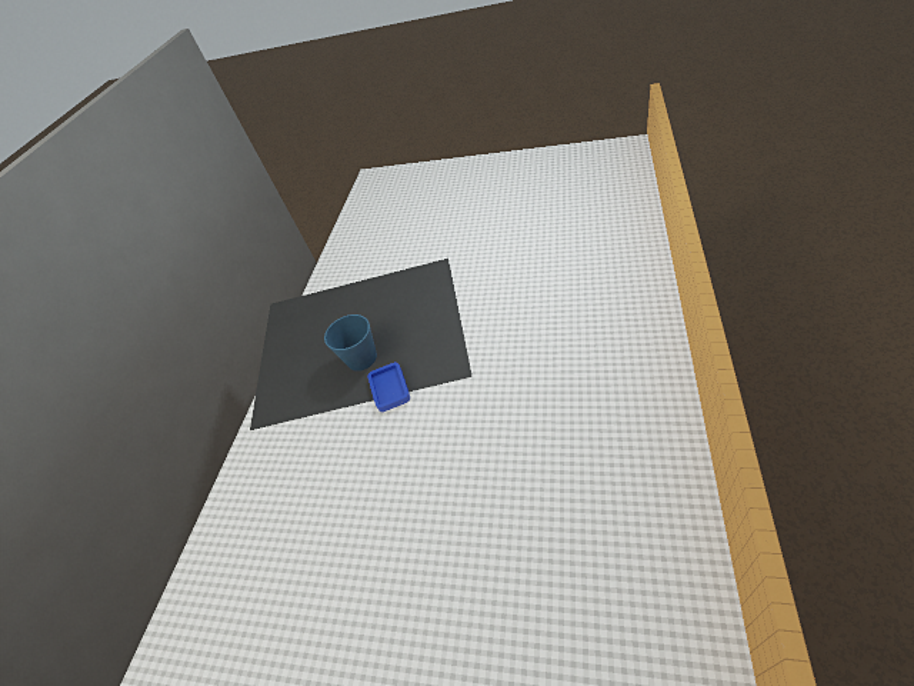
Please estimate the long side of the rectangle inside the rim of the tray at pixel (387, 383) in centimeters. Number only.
7.5

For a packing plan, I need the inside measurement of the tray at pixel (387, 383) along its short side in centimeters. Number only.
4.9

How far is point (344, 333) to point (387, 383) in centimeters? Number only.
13.8

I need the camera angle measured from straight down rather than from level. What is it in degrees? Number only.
42

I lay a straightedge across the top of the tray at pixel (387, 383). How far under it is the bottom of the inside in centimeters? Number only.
0.9

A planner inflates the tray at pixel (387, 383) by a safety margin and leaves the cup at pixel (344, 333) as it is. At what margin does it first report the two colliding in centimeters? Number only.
2.4

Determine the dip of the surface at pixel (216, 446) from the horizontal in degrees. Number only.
90

